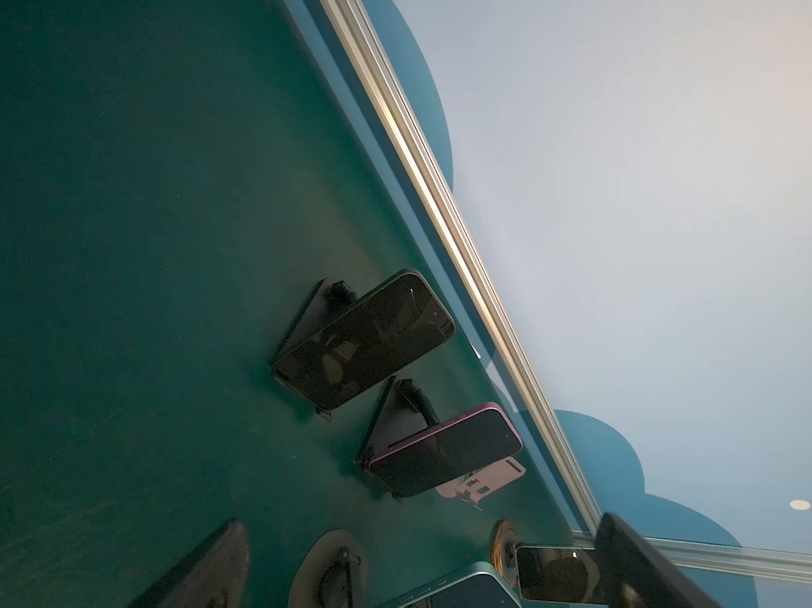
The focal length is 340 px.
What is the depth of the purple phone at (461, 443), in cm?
34.2
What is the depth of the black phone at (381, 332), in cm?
29.5
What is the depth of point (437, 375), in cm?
50.6
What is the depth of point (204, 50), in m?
0.314
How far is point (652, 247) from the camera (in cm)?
42.7
